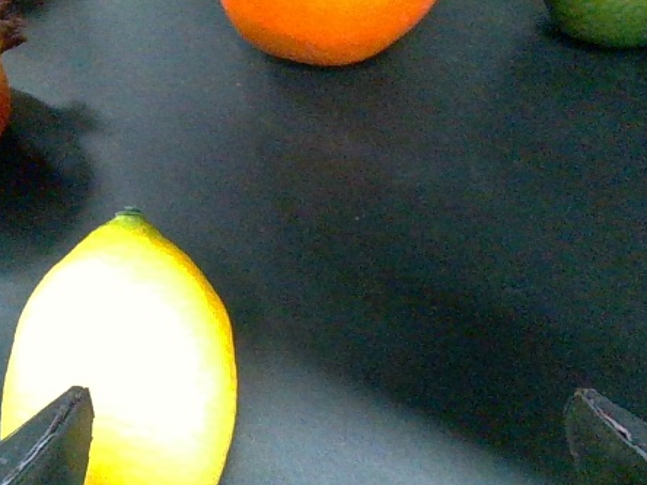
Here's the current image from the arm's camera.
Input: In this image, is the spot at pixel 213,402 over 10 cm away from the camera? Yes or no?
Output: Yes
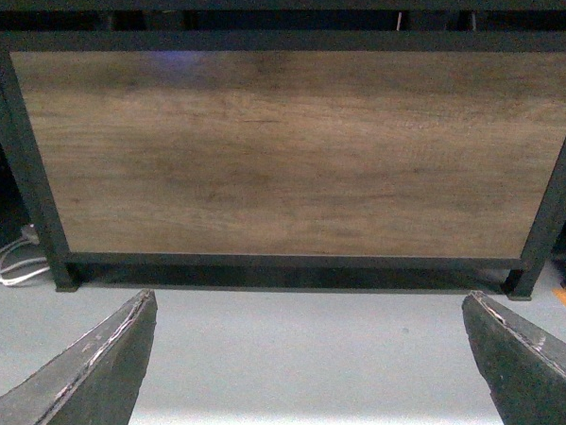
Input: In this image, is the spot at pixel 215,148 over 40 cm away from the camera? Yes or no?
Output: Yes
